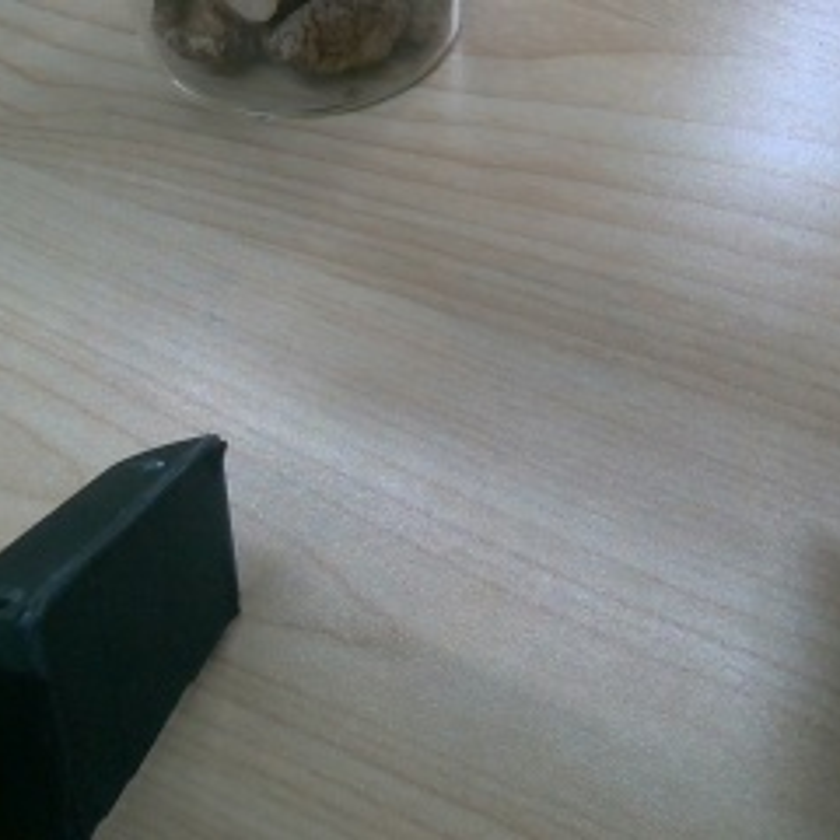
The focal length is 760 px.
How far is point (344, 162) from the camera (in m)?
0.137
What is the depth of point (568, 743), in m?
0.091
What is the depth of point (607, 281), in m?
0.126
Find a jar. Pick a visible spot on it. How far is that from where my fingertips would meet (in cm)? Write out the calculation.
Where the fingertips would meet: at (566, 463), depth ≈ 11.2 cm
Jar: at (267, 57), depth ≈ 13.2 cm
Ahead = object depth - fingertip depth = 13.2 - 11.2 = 2.0 cm
Right of the fingertips ≈ -5.0 cm
Down from the fingertips ≈ -7.0 cm
Straight-line distance = sqrt(ahead^2 + right^2 + down^2) = sqrt(2.0^2 + (-5.0)^2 + (-7.0)^2) = 8.8 cm
